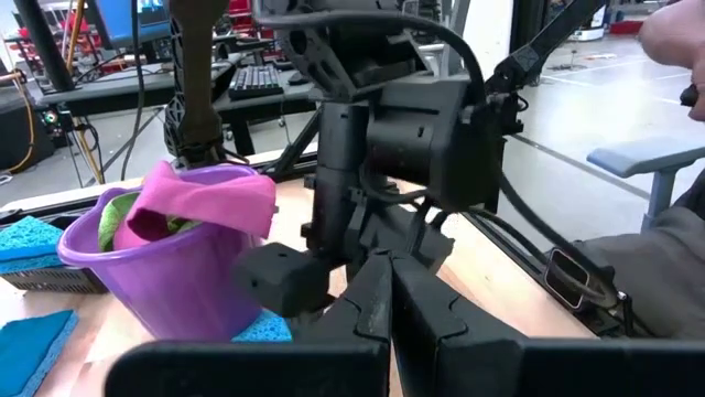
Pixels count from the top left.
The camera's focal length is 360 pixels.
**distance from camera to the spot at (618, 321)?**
30.0 cm

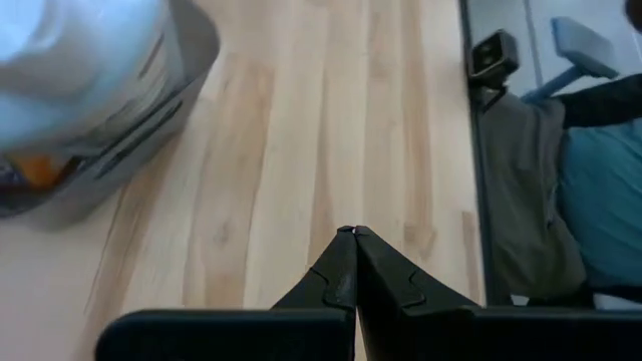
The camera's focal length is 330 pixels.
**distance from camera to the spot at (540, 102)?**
80.8 cm

